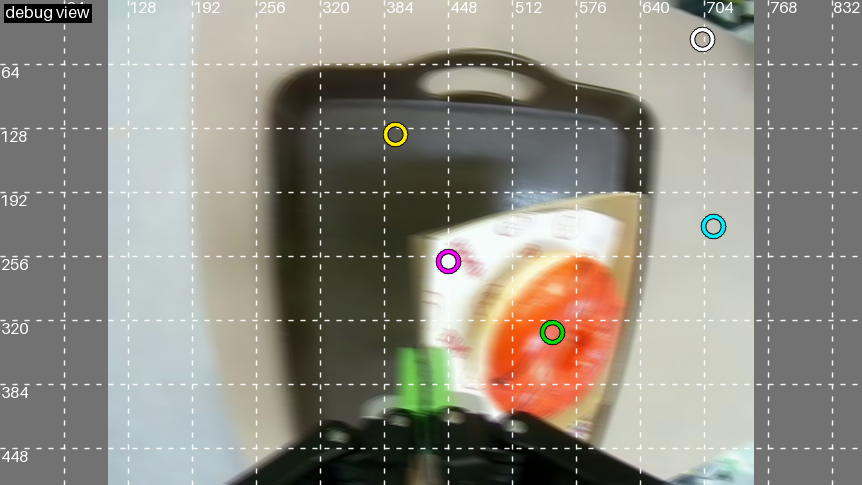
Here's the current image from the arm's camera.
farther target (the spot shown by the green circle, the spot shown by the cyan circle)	spot shown by the cyan circle
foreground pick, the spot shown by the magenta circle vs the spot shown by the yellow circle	spot shown by the magenta circle
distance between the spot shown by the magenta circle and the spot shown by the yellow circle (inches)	6.0
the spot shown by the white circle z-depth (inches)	11.4
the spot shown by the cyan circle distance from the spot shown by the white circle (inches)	7.5
